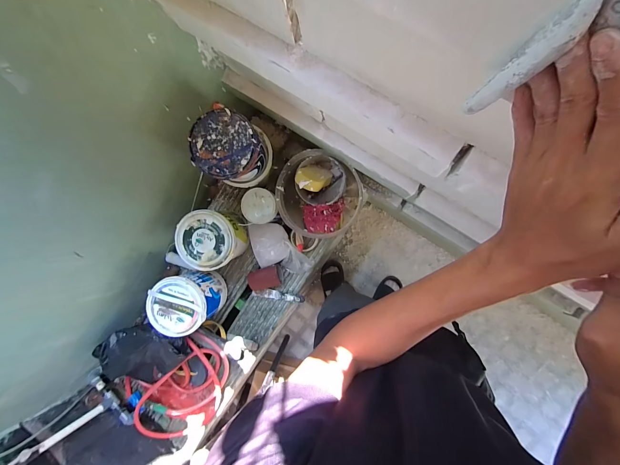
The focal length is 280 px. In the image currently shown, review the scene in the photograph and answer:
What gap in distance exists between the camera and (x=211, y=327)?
39.66 inches

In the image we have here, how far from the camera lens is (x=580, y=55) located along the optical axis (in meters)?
0.148

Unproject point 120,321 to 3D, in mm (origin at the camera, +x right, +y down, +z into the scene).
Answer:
(-652, 307, 968)

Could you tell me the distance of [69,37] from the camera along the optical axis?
16.72 inches

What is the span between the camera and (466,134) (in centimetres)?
38.8

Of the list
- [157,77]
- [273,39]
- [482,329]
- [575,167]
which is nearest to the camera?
[575,167]

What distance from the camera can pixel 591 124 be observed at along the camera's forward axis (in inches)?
6.70

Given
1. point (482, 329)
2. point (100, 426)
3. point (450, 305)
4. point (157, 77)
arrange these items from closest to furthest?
point (450, 305), point (157, 77), point (100, 426), point (482, 329)

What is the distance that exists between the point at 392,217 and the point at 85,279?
126.4 centimetres

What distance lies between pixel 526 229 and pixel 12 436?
4.140 ft

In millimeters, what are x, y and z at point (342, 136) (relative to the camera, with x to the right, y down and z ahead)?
(80, -239, 698)

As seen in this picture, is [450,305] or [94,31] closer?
[450,305]

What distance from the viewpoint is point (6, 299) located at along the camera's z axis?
0.598 meters

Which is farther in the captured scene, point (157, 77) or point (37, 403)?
point (37, 403)

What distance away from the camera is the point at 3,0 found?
348 millimetres

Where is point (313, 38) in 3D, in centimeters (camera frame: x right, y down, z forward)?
(0.5, -28.9, 42.0)

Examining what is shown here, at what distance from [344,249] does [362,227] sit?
15.4 cm

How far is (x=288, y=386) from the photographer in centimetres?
28.9

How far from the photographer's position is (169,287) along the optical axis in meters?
0.844

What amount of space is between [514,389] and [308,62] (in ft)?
5.535

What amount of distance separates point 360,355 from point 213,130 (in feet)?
1.809

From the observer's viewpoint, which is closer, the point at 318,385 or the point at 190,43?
the point at 318,385

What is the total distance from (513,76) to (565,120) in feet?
0.143
